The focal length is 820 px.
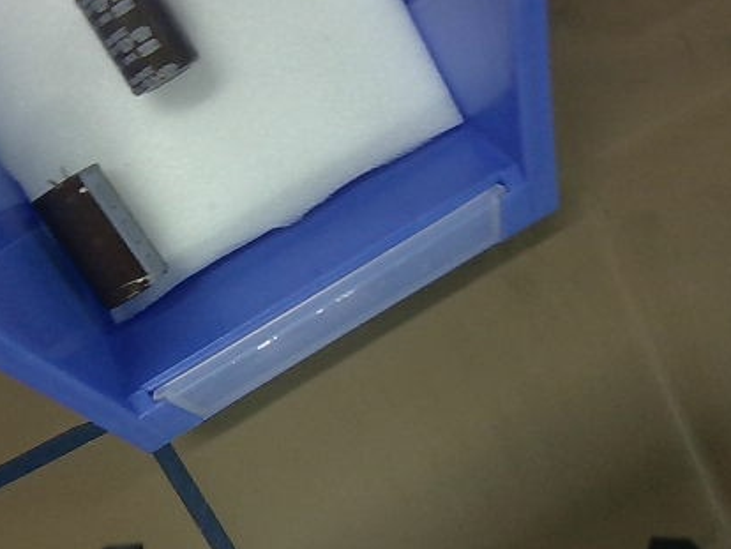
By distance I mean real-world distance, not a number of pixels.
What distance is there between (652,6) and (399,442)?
237 millimetres

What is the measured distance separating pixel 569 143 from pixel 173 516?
0.858 feet

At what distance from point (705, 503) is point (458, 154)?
243 mm

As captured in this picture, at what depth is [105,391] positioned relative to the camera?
11.44 inches

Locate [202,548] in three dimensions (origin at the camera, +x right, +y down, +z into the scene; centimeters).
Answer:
(-8.1, 13.6, 40.4)

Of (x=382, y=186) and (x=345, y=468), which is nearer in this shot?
(x=382, y=186)

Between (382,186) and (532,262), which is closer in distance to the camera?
(382,186)

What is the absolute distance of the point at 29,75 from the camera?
31.9 cm

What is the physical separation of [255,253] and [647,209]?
191 millimetres

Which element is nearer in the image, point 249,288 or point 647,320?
point 249,288

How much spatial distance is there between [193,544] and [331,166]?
0.660ft

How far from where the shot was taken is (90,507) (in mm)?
391

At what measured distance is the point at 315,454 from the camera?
0.402 m

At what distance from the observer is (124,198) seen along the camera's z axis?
33.5cm

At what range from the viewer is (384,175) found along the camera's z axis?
0.350 metres

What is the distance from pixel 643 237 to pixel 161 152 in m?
0.231

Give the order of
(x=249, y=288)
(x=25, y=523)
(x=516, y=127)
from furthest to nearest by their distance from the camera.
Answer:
1. (x=25, y=523)
2. (x=249, y=288)
3. (x=516, y=127)

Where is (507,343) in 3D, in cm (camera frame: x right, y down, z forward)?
(6.9, 3.4, 40.3)

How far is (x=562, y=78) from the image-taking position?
0.378m

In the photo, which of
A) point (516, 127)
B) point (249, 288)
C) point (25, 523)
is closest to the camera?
point (516, 127)

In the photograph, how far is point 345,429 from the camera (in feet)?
1.315

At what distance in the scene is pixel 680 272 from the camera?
0.407 meters

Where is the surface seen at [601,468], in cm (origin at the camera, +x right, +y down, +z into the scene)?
(12.1, 10.0, 42.5)
